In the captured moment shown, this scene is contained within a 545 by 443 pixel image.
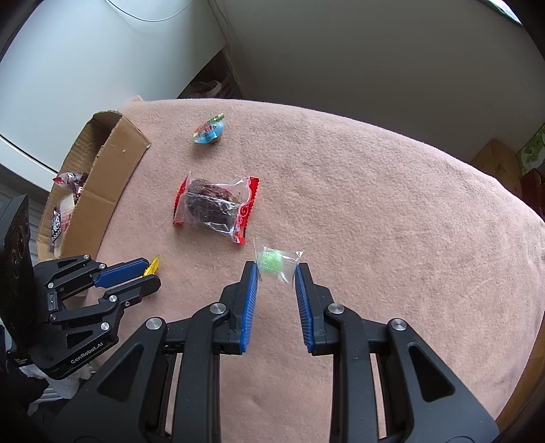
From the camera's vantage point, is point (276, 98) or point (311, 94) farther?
point (276, 98)

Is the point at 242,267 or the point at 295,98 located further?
the point at 295,98

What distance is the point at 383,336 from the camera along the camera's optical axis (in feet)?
0.218

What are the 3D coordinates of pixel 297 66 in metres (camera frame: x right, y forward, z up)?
(0.077, 0.553, 0.484)

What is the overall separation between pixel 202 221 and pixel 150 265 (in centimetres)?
7.5

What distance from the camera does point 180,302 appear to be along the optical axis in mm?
170

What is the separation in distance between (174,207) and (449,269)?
0.264 m

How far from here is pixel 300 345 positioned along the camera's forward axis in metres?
0.141

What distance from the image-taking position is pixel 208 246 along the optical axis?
180 millimetres

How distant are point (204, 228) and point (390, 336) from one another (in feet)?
0.556

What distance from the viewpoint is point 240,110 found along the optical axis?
0.723ft

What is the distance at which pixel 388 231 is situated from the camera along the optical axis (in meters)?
0.152

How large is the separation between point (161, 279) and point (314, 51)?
0.661 metres

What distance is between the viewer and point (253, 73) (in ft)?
2.131

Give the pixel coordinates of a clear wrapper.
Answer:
[273, 261]

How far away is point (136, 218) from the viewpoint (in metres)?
0.209

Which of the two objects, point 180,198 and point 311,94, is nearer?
point 180,198

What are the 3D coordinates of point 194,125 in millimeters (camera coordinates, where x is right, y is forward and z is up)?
(-99, 230, 112)
